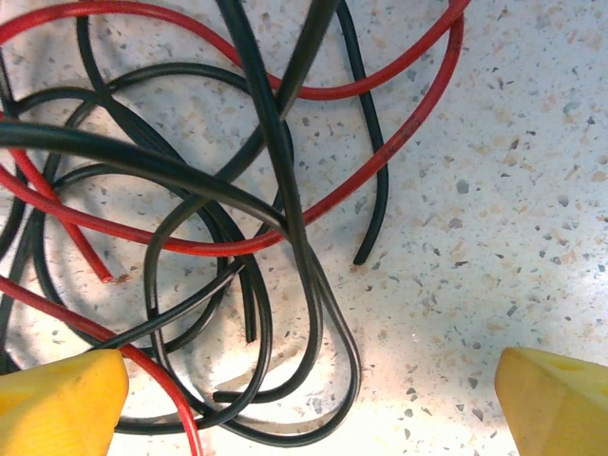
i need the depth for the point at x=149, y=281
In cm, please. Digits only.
9.4

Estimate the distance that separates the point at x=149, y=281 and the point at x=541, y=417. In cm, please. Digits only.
9.4

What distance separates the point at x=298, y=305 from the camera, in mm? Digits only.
109

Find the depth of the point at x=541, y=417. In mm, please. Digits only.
77

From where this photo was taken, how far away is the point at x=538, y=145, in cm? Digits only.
10.1

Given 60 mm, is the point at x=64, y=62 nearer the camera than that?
no

